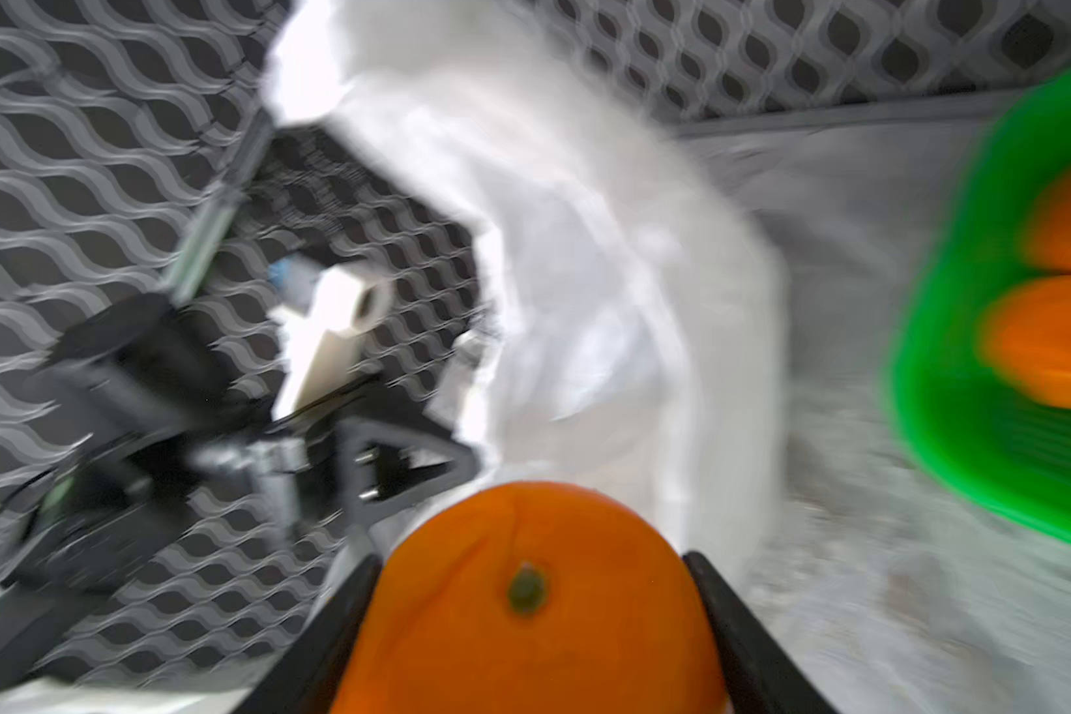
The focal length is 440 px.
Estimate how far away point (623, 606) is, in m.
0.07
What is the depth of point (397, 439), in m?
0.24
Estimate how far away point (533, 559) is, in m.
0.07
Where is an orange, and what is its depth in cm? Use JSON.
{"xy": [532, 621], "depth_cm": 6.8}
